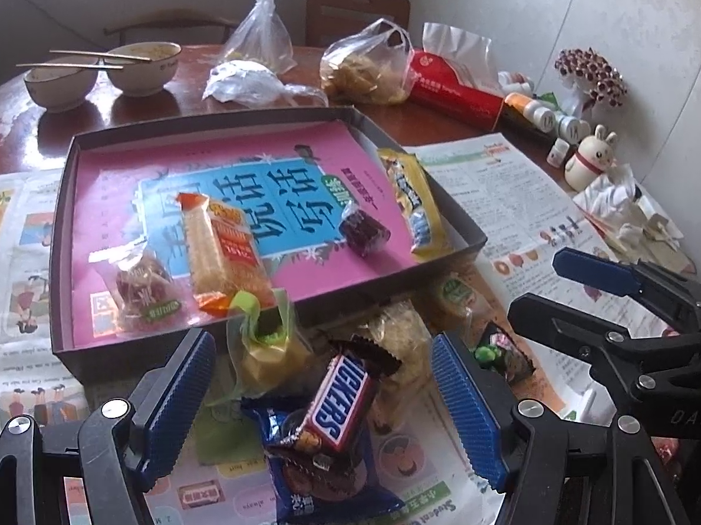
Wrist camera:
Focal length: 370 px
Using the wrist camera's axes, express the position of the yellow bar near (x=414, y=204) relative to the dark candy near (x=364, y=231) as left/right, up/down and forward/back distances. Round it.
right by 4 centimetres; up by 2 centimetres; forward by 3 centimetres
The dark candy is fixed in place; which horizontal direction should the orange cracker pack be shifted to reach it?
right
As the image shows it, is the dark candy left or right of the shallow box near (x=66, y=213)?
right
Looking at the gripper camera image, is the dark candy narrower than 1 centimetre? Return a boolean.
false
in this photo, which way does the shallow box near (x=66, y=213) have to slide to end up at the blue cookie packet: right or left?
right
